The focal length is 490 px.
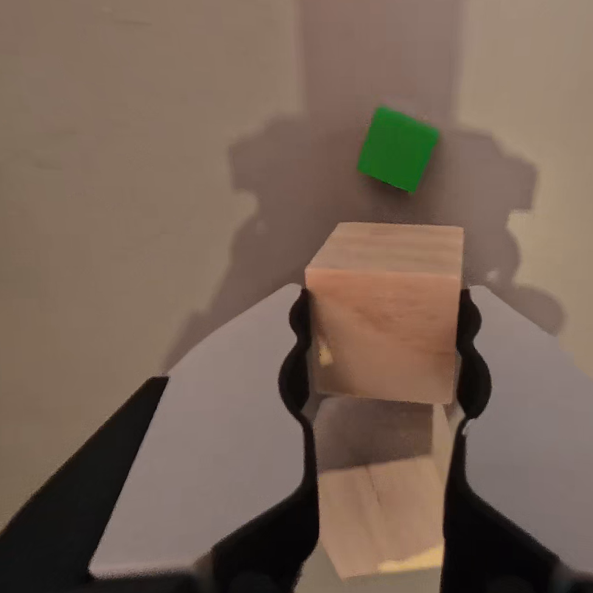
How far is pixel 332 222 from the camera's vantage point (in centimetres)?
18.2

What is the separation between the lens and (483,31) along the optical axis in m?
0.147

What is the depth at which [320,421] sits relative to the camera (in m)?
0.197

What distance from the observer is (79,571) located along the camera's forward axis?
0.212 feet

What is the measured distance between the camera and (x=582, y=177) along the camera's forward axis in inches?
5.98

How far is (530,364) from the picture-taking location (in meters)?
0.090

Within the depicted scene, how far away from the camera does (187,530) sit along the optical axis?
0.068 m

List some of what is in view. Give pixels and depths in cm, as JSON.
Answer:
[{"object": "held cube", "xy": [387, 312], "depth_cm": 12.2}, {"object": "grey table", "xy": [55, 59], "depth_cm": 18.8}]

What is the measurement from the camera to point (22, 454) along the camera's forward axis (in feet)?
0.889

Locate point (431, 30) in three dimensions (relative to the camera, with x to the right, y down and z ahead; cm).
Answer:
(4.4, -8.1, 15.1)

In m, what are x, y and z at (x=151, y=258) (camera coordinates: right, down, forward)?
(-0.053, -0.014, 0.208)
